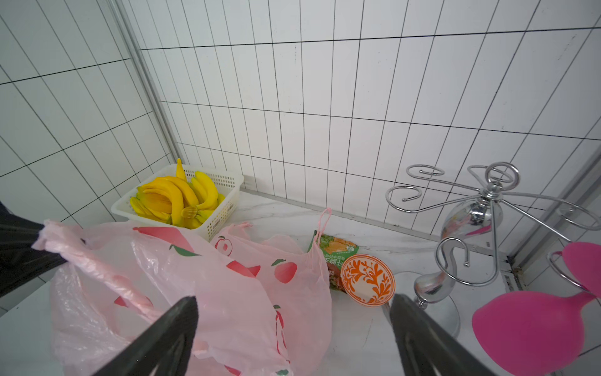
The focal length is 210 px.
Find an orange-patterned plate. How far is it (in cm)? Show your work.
Pixel: (368, 278)
Edges: (347, 293), (387, 266)
Apparent size = √((387 - 347)² + (293 - 266)²) = 48 px
Real size ≈ 10.8 cm
Distance = focal length × real size / apparent size = 210 × 10.8 / 48 = 47.2 cm
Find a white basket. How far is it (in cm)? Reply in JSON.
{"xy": [228, 180], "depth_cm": 74.8}
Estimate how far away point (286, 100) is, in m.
0.597
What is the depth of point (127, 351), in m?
0.065
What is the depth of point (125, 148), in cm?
75.8
